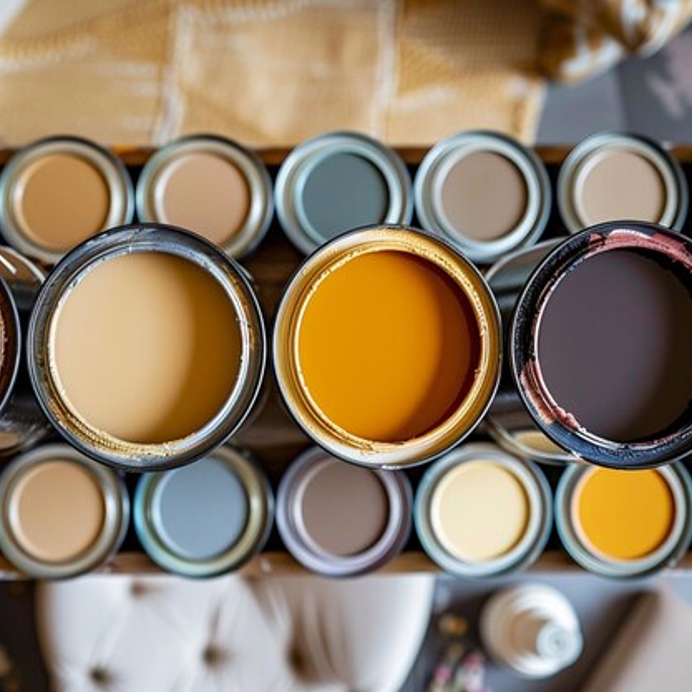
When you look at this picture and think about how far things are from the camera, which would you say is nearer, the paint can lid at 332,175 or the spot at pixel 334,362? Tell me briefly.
Going with the spot at pixel 334,362.
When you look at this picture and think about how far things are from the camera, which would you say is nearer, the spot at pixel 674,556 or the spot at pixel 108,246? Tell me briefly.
Going with the spot at pixel 108,246.
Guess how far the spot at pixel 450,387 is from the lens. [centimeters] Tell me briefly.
Estimated at 83.4 centimeters.
